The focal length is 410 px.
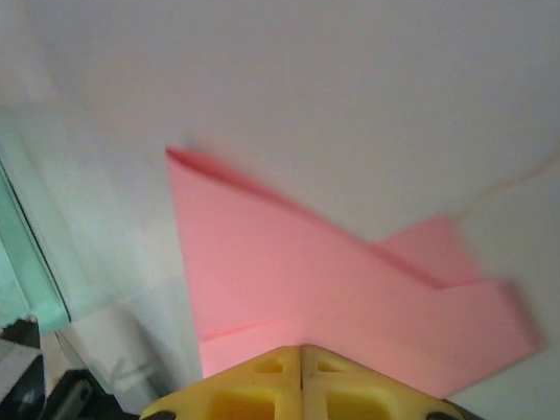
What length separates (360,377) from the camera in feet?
0.243

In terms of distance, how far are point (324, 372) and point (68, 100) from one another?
0.155m

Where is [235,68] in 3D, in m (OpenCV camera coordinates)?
(-0.008, -0.027, 0.079)

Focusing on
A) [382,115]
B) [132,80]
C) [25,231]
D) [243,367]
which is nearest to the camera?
[382,115]

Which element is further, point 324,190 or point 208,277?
point 208,277

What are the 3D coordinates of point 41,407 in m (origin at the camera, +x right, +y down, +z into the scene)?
(-0.100, 0.083, 0.173)

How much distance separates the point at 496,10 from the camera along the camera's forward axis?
0.042 meters

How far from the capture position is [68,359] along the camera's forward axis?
651mm

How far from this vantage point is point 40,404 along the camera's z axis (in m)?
0.170

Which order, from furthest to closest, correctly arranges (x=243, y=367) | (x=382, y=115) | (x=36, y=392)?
1. (x=36, y=392)
2. (x=243, y=367)
3. (x=382, y=115)

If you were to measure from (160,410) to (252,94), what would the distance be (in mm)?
57

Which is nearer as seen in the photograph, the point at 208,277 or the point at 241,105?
the point at 241,105

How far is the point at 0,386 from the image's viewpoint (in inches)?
5.54

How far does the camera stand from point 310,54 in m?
0.064

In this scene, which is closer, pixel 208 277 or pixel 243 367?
pixel 243 367

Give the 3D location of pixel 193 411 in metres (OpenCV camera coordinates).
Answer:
(-0.014, 0.032, 0.064)

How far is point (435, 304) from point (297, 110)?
0.126ft

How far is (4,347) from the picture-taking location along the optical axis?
15.3 cm

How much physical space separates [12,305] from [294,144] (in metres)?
0.436

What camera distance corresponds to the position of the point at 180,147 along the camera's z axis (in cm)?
10.9

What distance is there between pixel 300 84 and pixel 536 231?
0.041 metres

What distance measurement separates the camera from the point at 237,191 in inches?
3.67

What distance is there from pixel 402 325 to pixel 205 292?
2.99 inches
